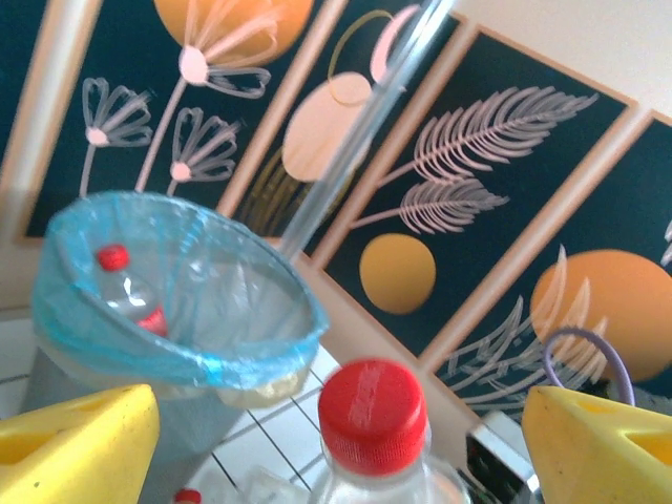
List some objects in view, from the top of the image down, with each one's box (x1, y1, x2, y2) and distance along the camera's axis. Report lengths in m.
1. framed botanical artwork: [225, 0, 459, 237], 0.785 m
2. framed botanical artwork: [21, 0, 323, 238], 0.573 m
3. framed botanical artwork: [313, 30, 629, 356], 0.786 m
4. framed botanical artwork: [434, 116, 672, 418], 0.714 m
5. trash bin: [23, 192, 328, 504], 0.533 m
6. clear plastic bottle: [97, 244, 167, 337], 0.483 m

